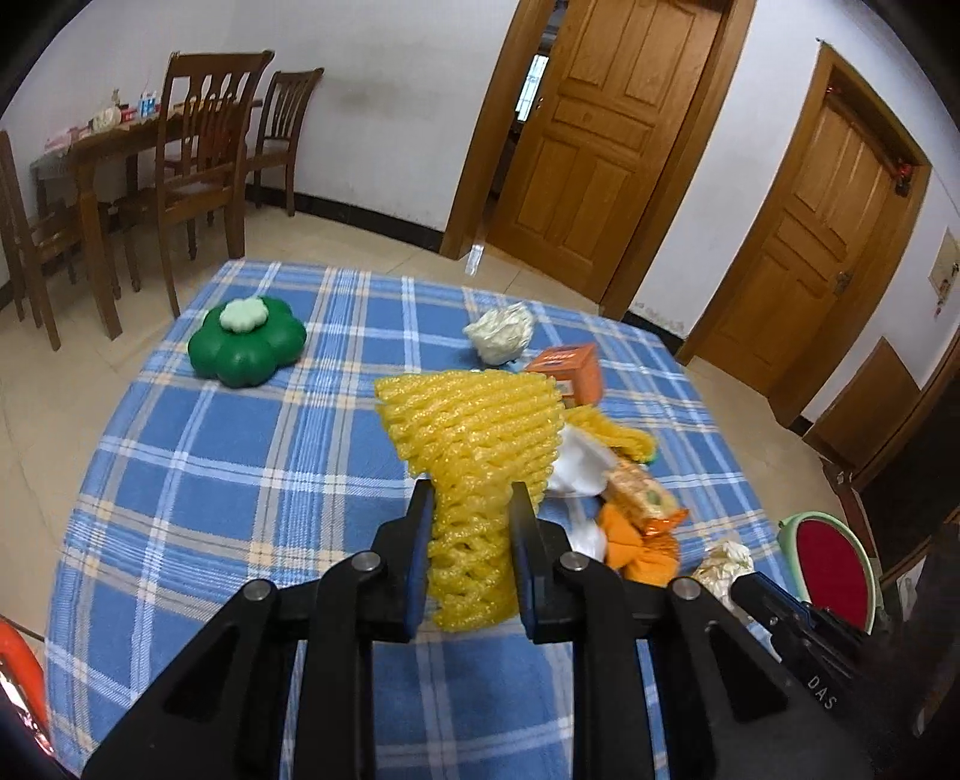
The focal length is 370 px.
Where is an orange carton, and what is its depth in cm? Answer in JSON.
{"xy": [568, 368], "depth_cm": 25.6}
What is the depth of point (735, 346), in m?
1.785
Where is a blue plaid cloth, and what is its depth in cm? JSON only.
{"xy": [240, 479], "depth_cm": 18.1}
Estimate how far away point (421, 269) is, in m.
1.650
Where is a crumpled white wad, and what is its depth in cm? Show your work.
Location: (500, 332)
Edges: (489, 309), (519, 357)
Size in the image = sqrt((519 - 489)^2 + (357 - 309)^2) = 57 px
Actual size ≈ 4.7 cm
Distance from the camera = focal length * actual size / size in the image = 370 * 4.7 / 57 = 30.5 cm
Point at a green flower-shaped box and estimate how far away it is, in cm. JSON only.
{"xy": [246, 344], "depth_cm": 22.2}
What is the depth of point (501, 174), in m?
1.922
